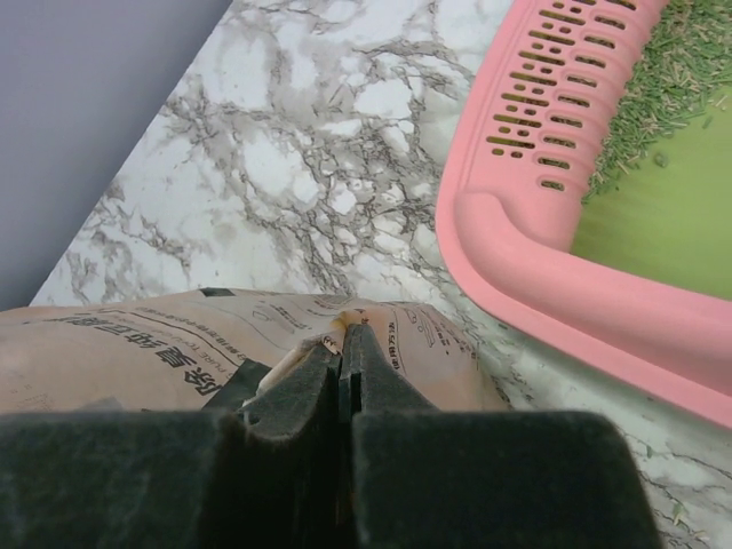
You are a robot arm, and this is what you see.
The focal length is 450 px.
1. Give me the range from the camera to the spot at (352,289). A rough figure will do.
That's 36 cm.
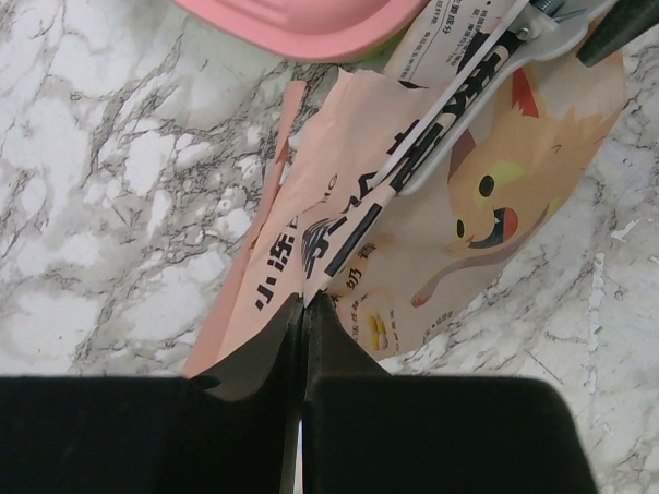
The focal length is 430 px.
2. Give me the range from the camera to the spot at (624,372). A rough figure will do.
That's 27 cm.
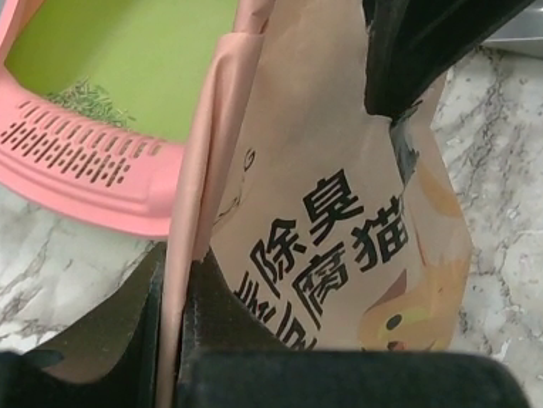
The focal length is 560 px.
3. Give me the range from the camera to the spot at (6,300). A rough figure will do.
That's 44 cm.
